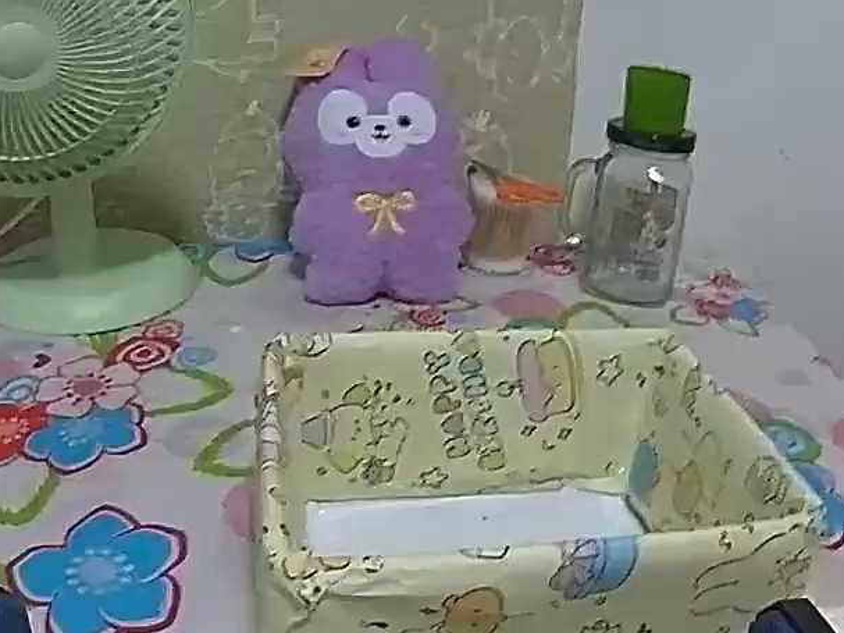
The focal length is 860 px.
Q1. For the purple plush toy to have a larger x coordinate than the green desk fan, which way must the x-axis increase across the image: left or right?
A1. Right.

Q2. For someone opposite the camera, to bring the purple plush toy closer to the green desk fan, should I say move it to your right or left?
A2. Right.

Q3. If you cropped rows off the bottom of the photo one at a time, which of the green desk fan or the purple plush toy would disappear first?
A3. The purple plush toy.

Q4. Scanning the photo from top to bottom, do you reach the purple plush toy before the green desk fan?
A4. No.

